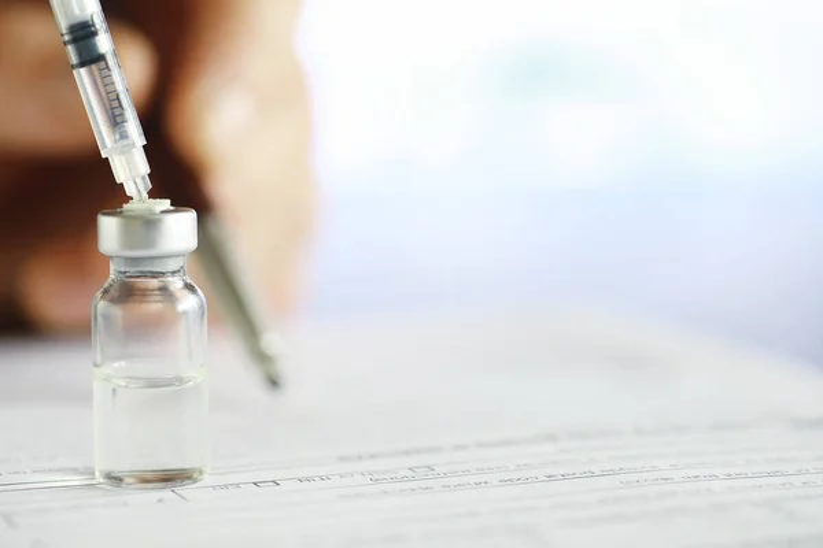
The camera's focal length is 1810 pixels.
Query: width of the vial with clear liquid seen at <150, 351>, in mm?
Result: approx. 15 millimeters
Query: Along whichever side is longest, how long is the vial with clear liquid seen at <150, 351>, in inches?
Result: approx. 1.5 inches
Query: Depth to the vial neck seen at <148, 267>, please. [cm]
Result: approx. 24.2 centimeters
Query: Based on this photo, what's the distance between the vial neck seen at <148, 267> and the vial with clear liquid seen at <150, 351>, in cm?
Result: approx. 1.6 centimeters
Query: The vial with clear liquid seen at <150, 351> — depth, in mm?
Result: approx. 253 millimeters
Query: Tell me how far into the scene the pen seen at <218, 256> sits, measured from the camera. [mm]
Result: approx. 305 millimeters
